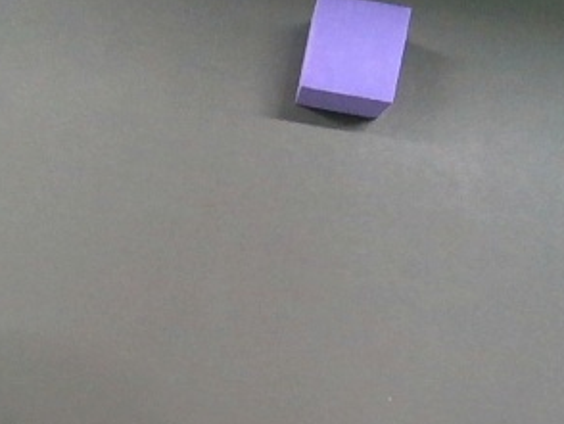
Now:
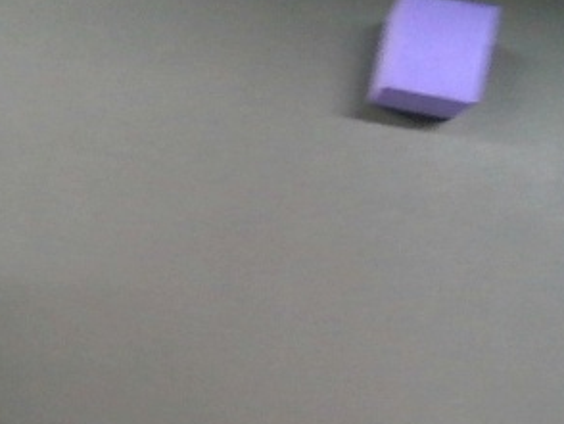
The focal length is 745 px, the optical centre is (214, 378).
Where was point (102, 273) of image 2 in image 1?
[33, 276]
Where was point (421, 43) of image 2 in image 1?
[340, 43]
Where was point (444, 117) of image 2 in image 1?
[368, 117]
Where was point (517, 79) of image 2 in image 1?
[439, 78]
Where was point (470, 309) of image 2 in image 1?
[399, 307]
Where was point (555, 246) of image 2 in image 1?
[481, 243]
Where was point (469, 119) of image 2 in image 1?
[392, 119]
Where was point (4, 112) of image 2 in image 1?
out of view
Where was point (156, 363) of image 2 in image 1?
[89, 365]
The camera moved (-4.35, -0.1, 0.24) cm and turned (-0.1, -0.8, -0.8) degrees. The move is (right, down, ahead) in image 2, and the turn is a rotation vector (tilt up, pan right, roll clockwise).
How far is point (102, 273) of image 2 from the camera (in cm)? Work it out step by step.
In image 1: (33, 276)
Lens distortion: small
With the camera's turn undone = (33, 276) rotated by (0.1, 0.8, 0.8) degrees = (45, 273)
Disparity in x = 45 - 102 = -57 px
Pixels from centre = 45 - 214 = -169 px
Depth = (focal length * move right - pixels from centre * move ahead) / disparity = (745 * (-4.35) - (-169) * 0.24) / (-57) = (-3240.75 - (-40.56)) / (-57) = -3200.19 / (-57) = 56.1 cm
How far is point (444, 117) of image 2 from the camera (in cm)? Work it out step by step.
In image 1: (368, 117)
Lens distortion: small
With the camera's turn undone = (368, 117) rotated by (0.1, 0.8, 0.8) degrees = (383, 117)
Disparity in x = 383 - 444 = -61 px
Pixels from centre = 383 - 214 = 169 px
Depth = (focal length * move right - pixels from centre * move ahead) / disparity = (745 * (-4.35) - 169 * 0.24) / (-61) = (-3240.75 - 40.56) / (-61) = -3281.31 / (-61) = 53.8 cm
